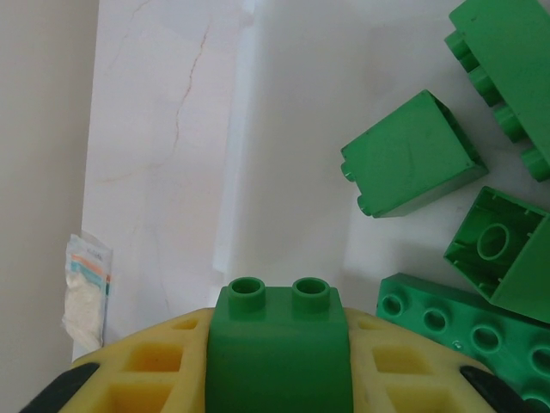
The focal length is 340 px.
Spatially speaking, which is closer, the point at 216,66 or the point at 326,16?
the point at 326,16

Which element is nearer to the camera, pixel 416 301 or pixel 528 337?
pixel 528 337

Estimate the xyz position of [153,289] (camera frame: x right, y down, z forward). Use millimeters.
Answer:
(-105, 73, 296)

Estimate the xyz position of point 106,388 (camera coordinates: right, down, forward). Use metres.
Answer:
(-0.028, 0.030, 0.056)

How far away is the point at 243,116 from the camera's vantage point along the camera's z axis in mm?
112

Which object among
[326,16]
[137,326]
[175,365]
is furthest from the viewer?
[137,326]

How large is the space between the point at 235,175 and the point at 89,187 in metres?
0.341

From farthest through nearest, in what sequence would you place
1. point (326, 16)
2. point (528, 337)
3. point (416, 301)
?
point (326, 16)
point (416, 301)
point (528, 337)

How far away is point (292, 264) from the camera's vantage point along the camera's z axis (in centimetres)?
19.6

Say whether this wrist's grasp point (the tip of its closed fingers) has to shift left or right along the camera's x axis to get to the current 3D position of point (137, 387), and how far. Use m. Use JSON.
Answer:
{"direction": "left", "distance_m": 0.024}

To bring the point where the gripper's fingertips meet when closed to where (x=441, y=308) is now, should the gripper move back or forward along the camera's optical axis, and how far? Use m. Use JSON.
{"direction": "forward", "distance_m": 0.028}

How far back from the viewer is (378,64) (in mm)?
162

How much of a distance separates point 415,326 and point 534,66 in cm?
9.5

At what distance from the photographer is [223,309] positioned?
0.253 feet

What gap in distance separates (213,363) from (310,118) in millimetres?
147

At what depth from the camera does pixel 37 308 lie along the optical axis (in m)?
0.448

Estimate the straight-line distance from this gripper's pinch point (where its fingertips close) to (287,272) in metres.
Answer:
0.104

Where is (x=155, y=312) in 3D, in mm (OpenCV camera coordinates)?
(-102, 93, 293)

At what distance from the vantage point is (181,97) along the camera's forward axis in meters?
0.270

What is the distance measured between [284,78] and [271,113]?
0.021m

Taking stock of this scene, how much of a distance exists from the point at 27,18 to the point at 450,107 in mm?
479

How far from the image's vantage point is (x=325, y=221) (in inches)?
7.15

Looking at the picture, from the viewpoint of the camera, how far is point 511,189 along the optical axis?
0.127 m

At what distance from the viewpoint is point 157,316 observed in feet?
0.956

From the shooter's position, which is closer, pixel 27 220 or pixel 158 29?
pixel 158 29

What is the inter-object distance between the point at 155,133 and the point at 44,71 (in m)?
0.238

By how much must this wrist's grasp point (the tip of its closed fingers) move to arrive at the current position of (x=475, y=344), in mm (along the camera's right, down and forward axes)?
(68, 13, 20)
